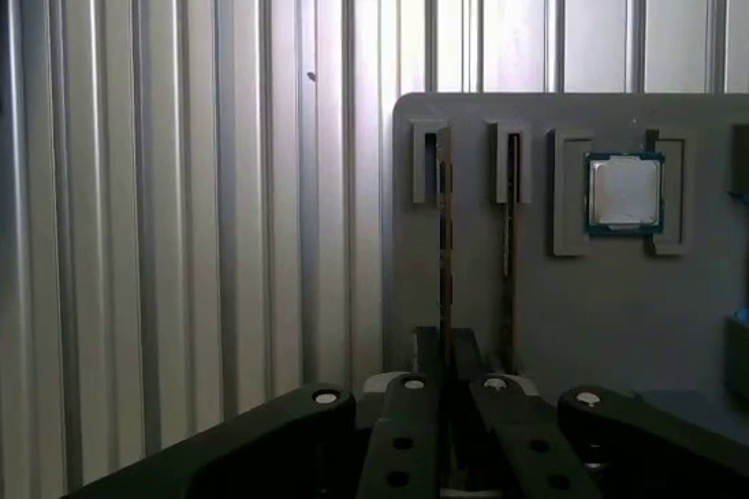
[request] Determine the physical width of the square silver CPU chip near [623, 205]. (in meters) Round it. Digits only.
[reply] 0.03
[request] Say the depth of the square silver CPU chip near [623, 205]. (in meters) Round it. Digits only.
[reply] 0.24
